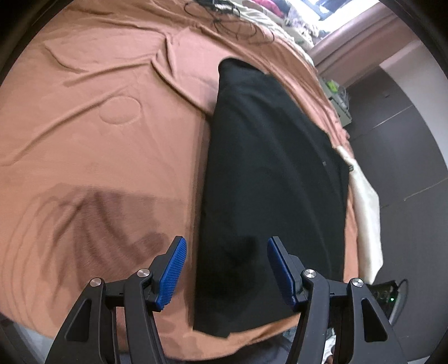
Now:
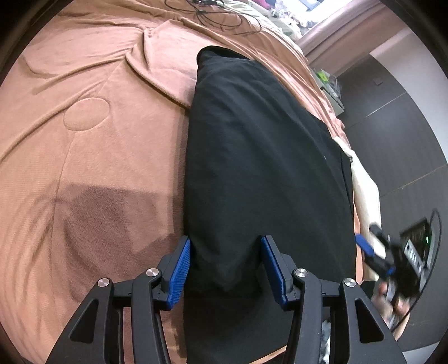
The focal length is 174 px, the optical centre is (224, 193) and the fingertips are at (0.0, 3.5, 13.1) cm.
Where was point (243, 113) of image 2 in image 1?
[257, 121]
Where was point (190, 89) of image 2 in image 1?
[209, 97]
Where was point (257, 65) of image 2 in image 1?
[270, 78]
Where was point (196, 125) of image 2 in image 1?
[219, 129]
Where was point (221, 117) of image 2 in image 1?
[238, 123]
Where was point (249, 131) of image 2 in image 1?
[261, 136]
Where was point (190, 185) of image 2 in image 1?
[209, 183]
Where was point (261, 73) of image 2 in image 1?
[274, 85]
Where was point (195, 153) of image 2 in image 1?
[215, 154]
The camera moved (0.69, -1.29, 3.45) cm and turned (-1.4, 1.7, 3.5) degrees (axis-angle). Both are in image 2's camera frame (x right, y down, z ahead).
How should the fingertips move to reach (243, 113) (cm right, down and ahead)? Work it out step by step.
Same point in image 1: (257, 121)
Lens distortion: small
With the camera's turn undone = (257, 121) rotated by (1.4, -1.7, -3.5) degrees = (247, 115)
Shift in x = 247 - 243 = 4 px, too small to triangulate
Depth ≈ 12.7 cm
Right of the camera ≈ 1.5 cm
Down from the camera ≈ -6.3 cm
From the fingertips = (right, down, depth) - fingertips = (1.5, -6.3, 12.7) - (0.0, 3.5, 13.1) = (1.5, -9.8, -0.4) cm
Would closing now pinch that exact spot? no
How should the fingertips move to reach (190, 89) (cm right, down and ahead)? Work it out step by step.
Same point in image 1: (209, 97)
Lens distortion: too large to triangulate
Depth ≈ 20.6 cm
Right of the camera ≈ -4.8 cm
Down from the camera ≈ -14.4 cm
From the fingertips = (right, down, depth) - fingertips = (-4.8, -14.4, 20.6) - (0.0, 3.5, 13.1) = (-4.8, -17.9, 7.5) cm
Would closing now pinch that exact spot? no
